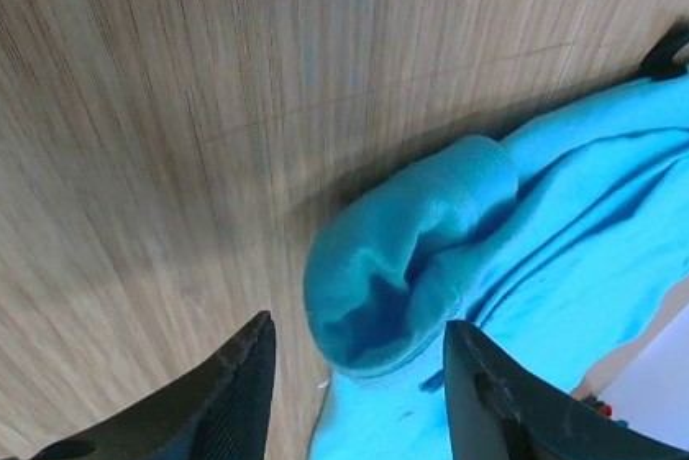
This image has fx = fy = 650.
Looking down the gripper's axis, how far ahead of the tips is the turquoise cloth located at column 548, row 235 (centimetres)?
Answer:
8.7 centimetres
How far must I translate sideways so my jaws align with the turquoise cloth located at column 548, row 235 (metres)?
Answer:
right: 0.073 metres
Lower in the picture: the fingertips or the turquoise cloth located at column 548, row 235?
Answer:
the fingertips
